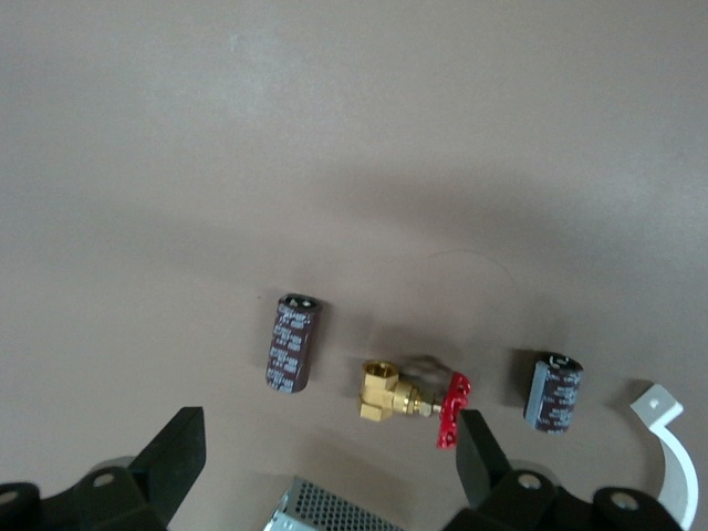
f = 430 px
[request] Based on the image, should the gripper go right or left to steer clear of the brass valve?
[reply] left
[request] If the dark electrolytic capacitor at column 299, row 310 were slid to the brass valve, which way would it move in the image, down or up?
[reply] down
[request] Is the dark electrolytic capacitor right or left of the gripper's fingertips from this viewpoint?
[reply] left
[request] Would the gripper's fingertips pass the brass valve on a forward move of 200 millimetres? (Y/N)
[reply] Y
